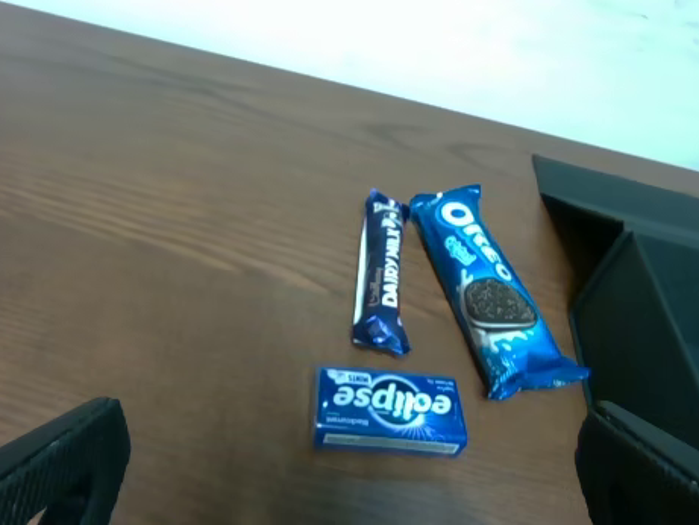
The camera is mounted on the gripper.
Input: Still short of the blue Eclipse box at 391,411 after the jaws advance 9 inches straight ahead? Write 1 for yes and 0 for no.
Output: 0
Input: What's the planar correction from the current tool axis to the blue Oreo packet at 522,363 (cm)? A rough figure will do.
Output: right by 10 / down by 10
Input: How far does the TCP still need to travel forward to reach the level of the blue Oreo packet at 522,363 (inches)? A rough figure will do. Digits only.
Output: 6
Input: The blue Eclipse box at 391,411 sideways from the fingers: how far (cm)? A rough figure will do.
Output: right by 2
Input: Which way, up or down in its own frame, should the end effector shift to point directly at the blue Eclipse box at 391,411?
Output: down
